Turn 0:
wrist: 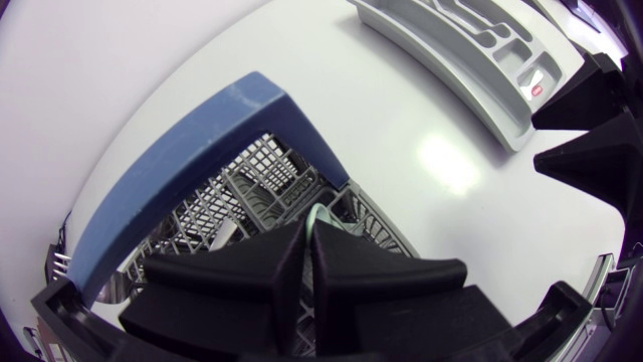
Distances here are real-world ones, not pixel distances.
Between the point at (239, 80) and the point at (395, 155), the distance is 228 mm.
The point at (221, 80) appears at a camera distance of 378 mm.
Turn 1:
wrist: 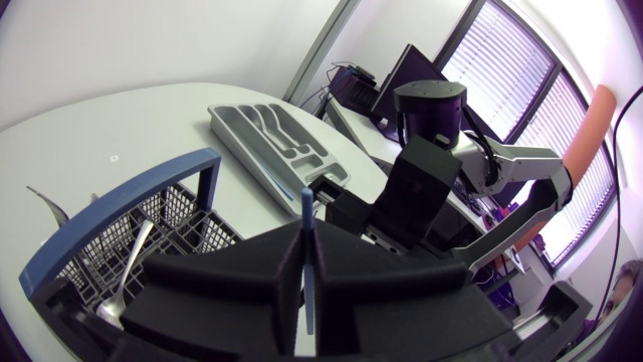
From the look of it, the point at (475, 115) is 1363 mm from the camera.
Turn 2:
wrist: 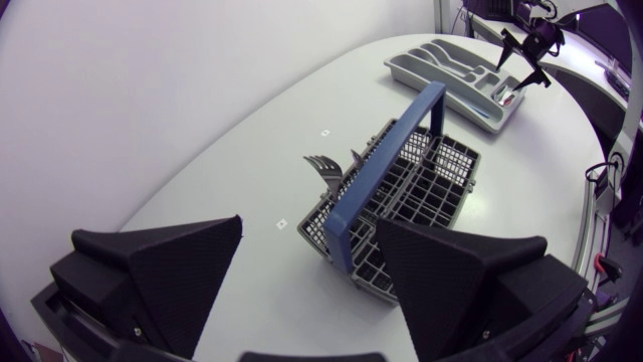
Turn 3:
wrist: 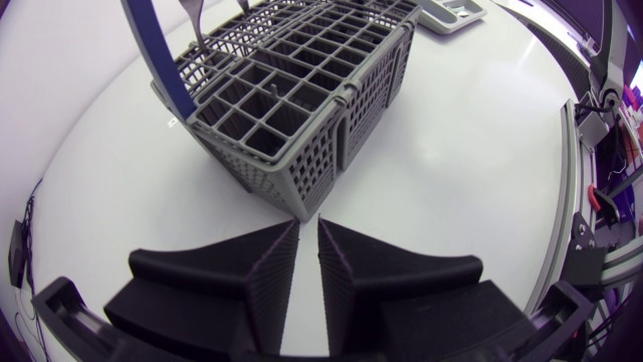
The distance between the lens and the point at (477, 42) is 325 mm.
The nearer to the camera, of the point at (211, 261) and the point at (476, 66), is the point at (211, 261).
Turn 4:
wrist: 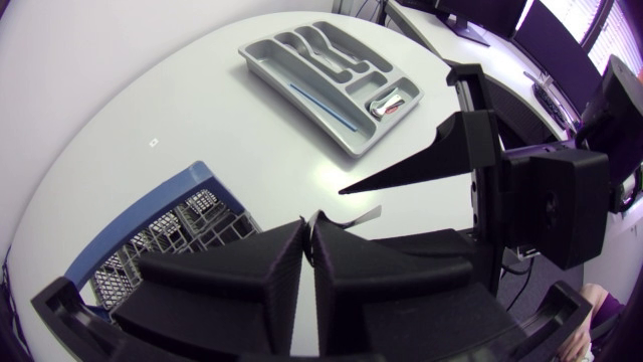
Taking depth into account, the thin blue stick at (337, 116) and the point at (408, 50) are 439 mm apart.
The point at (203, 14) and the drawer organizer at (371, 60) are 525 mm apart.
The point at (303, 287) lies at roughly 290 mm from the camera.
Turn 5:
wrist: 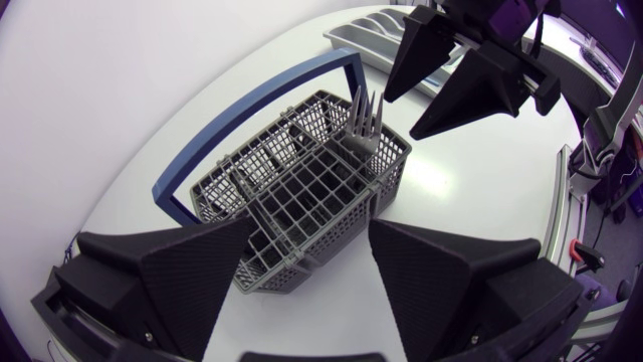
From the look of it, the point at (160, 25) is 418 mm from the camera.
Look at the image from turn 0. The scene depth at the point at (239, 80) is 57 mm.
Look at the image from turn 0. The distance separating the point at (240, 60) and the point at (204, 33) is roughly 187 mm.
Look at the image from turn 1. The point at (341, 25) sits 797 mm from the camera.
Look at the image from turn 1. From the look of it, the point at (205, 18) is 571 mm from the camera.
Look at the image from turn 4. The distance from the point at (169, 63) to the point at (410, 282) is 688 mm.
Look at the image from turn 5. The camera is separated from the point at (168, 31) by 447 mm.
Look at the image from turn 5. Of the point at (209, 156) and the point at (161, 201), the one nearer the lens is the point at (161, 201).
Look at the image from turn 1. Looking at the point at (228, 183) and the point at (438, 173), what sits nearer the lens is the point at (438, 173).
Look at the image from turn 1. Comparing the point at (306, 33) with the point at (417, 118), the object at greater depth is the point at (306, 33).
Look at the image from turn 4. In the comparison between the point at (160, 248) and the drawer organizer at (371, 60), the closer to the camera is the point at (160, 248).
